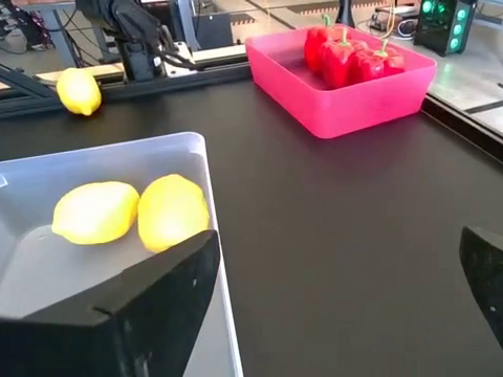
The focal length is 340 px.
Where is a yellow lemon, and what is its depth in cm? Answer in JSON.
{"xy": [79, 93], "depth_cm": 47.5}
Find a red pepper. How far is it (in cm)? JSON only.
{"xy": [326, 32], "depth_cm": 53.3}
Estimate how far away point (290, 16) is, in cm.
399.8
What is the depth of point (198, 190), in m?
0.290
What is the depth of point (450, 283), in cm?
26.3
